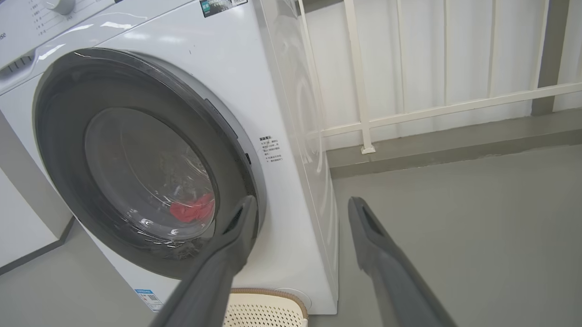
- Need depth of the white railing seen at (x=419, y=114) from the camera. Roughly is fine. Say it as you would aloud.
- One thousand two hundred twenty-eight millimetres.
- What's the 3D distance the surface at (x=410, y=200) to the surface at (x=483, y=224)? Roughly is fine. Say it as you would aloud.
- Two hundred sixty-four millimetres.
- Between the surface at (x=189, y=228) and the surface at (x=410, y=200), which is nearer the lens?
- The surface at (x=189, y=228).
- Can you tell how far the surface at (x=523, y=170) is from the camera? Roughly is fine. Say it as you would aloud.
- Nine hundred twenty-one millimetres.
- Which one is more in the foreground, the surface at (x=445, y=133) or the surface at (x=65, y=41)?
- The surface at (x=65, y=41).
- Between the surface at (x=168, y=183) and the surface at (x=483, y=224), which is further from where the shot was taken?
- The surface at (x=483, y=224).
